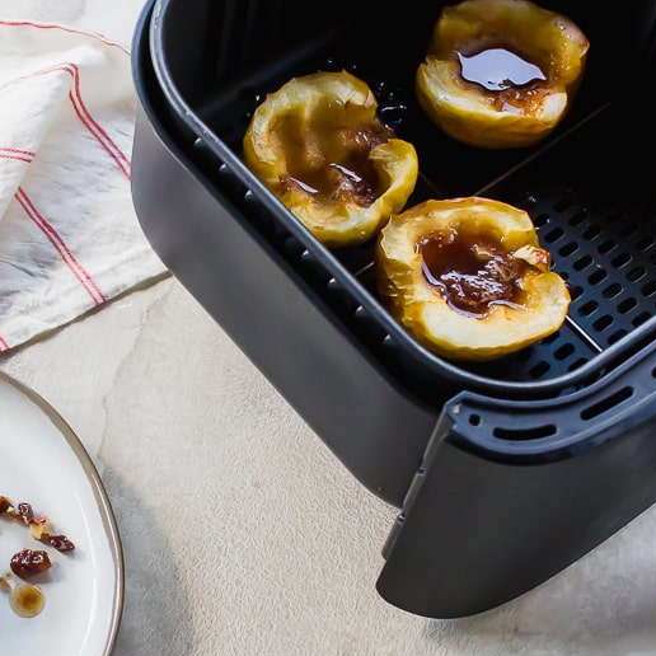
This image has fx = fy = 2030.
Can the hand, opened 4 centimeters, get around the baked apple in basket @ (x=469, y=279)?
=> no
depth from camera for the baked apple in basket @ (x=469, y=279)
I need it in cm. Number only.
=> 73.1
